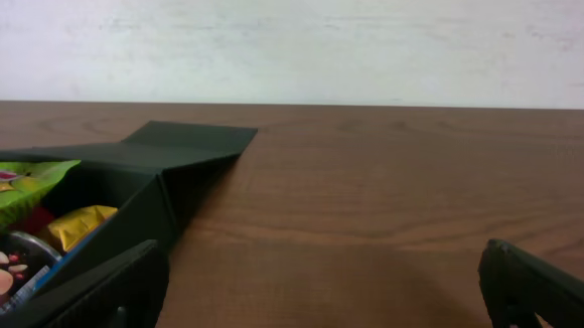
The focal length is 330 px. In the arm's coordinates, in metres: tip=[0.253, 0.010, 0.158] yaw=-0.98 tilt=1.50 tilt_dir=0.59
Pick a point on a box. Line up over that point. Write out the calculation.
Box: at (146, 175)
Going straight down, the gripper lands: below the picture
Error right in the picture ≈ -0.158 m
Error up in the picture ≈ 0.175 m
Picture right, in the arm's axes = (cos(yaw), sin(yaw)) = (cos(-0.98), sin(-0.98)) = (0.557, -0.830)
Picture up, in the arm's axes = (-sin(yaw), cos(yaw)) = (0.830, 0.557)
Move = error right * picture right + error up * picture up = -0.158 * (0.557, -0.830) + 0.175 * (0.830, 0.557) = (0.057, 0.229) m
Goal = tip + move = (0.253, 0.010) + (0.057, 0.229) = (0.310, 0.239) m
Distance to move = sqrt(0.057^2 + 0.229^2) = 0.236 m
Lined up to begin with (within 0.02 m)? 0.236 >= 0.02, so no
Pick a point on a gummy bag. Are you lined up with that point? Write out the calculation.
Gummy bag: at (27, 178)
Going straight down, the gripper lands: below the picture
Error right in the picture ≈ -0.236 m
Error up in the picture ≈ 0.146 m
Picture right, in the arm's axes = (cos(yaw), sin(yaw)) = (cos(-0.98), sin(-0.98)) = (0.557, -0.830)
Picture up, in the arm's axes = (-sin(yaw), cos(yaw)) = (0.830, 0.557)
Move = error right * picture right + error up * picture up = -0.236 * (0.557, -0.830) + 0.146 * (0.830, 0.557) = (-0.010, 0.277) m
Goal = tip + move = (0.253, 0.010) + (-0.010, 0.277) = (0.243, 0.287) m
Distance to move = sqrt((-0.010)^2 + 0.277^2) = 0.277 m
Lined up (within 0.02 m)? 0.277 >= 0.02, so no
